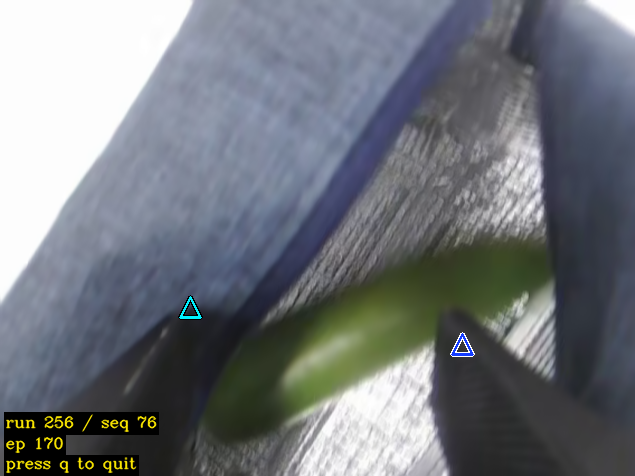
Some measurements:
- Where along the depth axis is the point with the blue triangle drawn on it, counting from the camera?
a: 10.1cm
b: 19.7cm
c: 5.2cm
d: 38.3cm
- a
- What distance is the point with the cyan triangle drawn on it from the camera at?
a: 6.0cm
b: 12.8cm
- b
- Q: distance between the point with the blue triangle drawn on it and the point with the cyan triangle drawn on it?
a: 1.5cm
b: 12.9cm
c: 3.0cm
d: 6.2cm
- d
